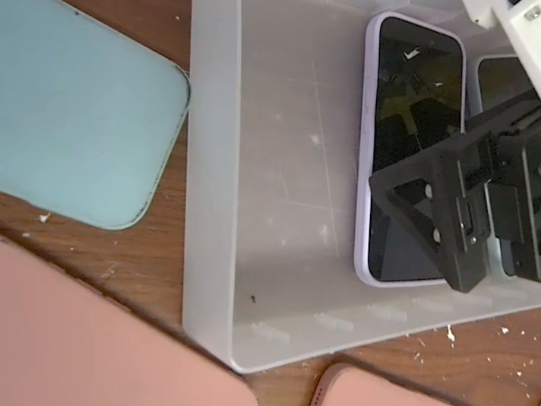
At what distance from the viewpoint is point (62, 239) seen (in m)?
0.24

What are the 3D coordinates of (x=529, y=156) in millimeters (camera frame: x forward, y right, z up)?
(191, 106, 17)

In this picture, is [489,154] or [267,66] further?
[267,66]

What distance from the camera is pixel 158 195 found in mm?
256

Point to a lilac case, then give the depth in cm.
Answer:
(406, 126), 30.4 cm

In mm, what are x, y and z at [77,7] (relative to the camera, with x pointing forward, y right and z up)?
(237, -80, 80)

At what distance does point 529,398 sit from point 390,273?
196 millimetres

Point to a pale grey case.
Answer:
[498,80]

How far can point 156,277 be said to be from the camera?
0.852 feet

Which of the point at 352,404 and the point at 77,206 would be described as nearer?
the point at 77,206

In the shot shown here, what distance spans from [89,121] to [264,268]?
108mm

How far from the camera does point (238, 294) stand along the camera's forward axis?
276mm

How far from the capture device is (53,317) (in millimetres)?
239

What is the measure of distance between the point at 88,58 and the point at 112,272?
0.09 m

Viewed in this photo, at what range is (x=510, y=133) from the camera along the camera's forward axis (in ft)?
0.64

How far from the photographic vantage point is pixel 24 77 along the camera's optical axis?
0.22 metres

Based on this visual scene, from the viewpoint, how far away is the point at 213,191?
0.766ft

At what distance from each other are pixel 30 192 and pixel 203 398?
0.384 ft

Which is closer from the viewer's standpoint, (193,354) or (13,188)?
(13,188)
